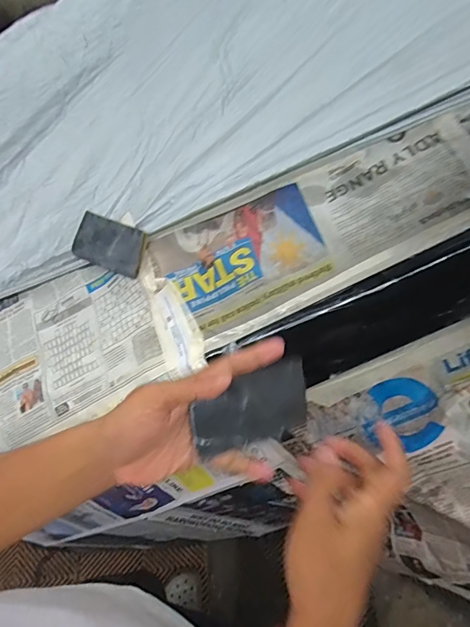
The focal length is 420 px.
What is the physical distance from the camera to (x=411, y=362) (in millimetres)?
470

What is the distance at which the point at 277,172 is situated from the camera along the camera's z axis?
522mm

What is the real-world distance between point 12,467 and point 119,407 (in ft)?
0.329

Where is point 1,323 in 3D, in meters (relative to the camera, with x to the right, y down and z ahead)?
(-0.381, 0.017, 0.683)

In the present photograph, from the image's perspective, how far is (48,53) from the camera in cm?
103.5

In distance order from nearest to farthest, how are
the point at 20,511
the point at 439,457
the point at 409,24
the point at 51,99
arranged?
the point at 20,511 → the point at 439,457 → the point at 409,24 → the point at 51,99

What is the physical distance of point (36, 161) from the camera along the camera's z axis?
0.787m

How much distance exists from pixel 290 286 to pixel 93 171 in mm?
433

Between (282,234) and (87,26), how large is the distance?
88.4cm

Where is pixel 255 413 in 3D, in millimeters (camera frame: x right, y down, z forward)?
(20, 94, 393)

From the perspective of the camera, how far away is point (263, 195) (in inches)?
21.20

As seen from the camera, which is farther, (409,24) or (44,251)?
(44,251)

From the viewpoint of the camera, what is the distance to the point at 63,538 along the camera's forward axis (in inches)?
29.87

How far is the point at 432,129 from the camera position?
0.458 metres

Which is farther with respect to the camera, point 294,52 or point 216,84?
point 216,84

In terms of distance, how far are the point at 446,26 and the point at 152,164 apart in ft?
1.400

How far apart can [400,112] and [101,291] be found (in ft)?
1.515

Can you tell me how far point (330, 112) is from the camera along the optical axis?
530 millimetres

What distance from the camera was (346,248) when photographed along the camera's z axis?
1.542 ft

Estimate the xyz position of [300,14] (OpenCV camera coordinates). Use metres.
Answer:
(0.099, -0.453, 0.635)

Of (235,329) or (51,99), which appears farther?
(51,99)

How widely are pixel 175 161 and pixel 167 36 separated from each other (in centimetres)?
32.9

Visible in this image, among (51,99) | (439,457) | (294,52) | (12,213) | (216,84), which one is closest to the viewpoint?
(439,457)
